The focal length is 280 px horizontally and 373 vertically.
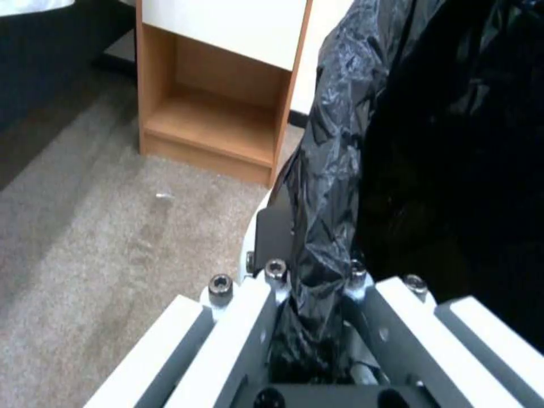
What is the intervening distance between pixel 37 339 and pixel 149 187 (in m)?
0.338

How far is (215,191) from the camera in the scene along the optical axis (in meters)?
0.758

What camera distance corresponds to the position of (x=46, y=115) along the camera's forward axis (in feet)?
2.597

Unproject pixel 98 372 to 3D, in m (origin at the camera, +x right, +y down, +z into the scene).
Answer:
(-0.270, 0.200, 0.429)

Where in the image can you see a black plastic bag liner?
(323, 170)

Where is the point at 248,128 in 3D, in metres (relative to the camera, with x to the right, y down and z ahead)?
(-0.072, -0.176, 0.886)

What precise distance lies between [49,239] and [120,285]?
0.170 metres

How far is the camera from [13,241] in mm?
529

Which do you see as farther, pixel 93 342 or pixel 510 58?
pixel 93 342

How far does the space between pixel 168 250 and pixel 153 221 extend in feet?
0.255

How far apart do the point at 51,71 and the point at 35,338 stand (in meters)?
0.354

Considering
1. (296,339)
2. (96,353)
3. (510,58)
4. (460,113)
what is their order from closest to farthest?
1. (296,339)
2. (510,58)
3. (460,113)
4. (96,353)

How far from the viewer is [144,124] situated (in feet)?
2.481

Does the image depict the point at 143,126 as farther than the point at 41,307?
Yes

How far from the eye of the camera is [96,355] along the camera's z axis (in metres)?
0.443

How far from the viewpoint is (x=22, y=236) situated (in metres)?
0.540

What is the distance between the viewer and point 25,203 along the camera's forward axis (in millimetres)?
588

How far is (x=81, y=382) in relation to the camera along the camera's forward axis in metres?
0.415
